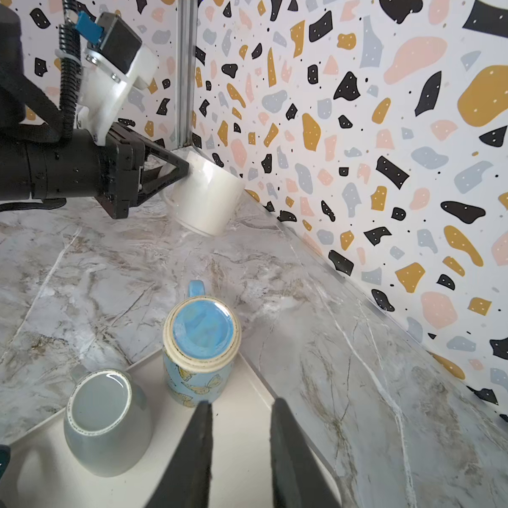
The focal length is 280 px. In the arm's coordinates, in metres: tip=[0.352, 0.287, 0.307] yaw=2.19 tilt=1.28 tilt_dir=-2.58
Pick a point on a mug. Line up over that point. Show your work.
Mug: pixel (206, 199)
Where the gripper would land: below the image
Error right in the image ≈ -0.029 m
Error up in the image ≈ 0.255 m
Image right, in the arm's axes = (cos(yaw), sin(yaw)) = (cos(2.19), sin(2.19)) = (-0.580, 0.814)
Image up, in the arm's axes = (-sin(yaw), cos(yaw)) = (-0.814, -0.580)
Move = error right · image right + error up · image up = -0.029 · (-0.580, 0.814) + 0.255 · (-0.814, -0.580) = (-0.191, -0.172) m
Goal = tip + move = (0.352, 0.287) + (-0.191, -0.172) = (0.161, 0.115) m
Distance to move = √((-0.191)² + (-0.172)²) = 0.257 m
Already lined up (within 0.02 m)? 0.257 ≥ 0.02, so no
